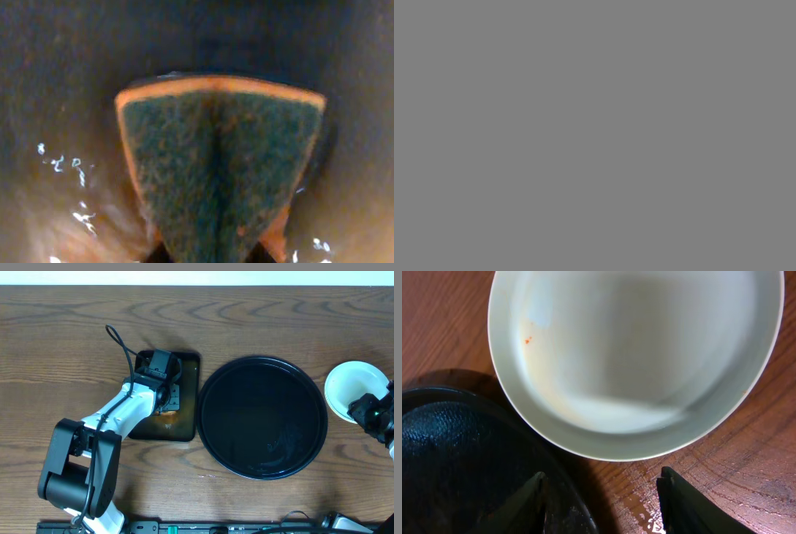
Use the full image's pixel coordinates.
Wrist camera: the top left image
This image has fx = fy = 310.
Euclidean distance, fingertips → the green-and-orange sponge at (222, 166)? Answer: Roughly 3.1 centimeters.
